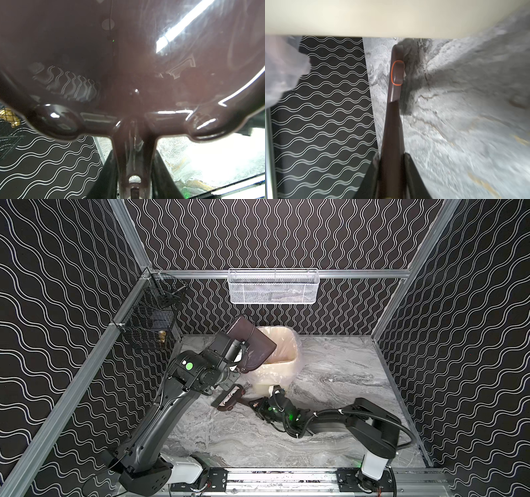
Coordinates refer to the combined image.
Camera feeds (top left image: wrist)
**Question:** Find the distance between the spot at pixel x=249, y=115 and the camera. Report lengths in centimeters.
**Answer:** 6.1 cm.

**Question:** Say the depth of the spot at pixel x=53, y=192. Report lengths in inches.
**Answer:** 14.6 in.

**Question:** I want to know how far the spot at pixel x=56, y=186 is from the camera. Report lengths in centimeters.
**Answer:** 38.5 cm.

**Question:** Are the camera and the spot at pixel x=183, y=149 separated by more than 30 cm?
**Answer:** Yes.

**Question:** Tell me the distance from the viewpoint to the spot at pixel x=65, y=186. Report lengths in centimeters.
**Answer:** 40.4 cm.

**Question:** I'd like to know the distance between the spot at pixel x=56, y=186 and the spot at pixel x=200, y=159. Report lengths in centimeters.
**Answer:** 47.0 cm.

